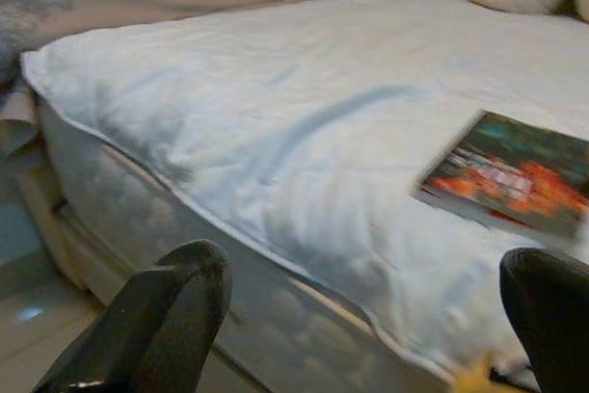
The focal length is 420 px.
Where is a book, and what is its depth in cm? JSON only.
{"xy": [508, 173], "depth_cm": 40.7}
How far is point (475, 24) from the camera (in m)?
0.885
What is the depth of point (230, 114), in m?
0.512
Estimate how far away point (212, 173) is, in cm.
46.0
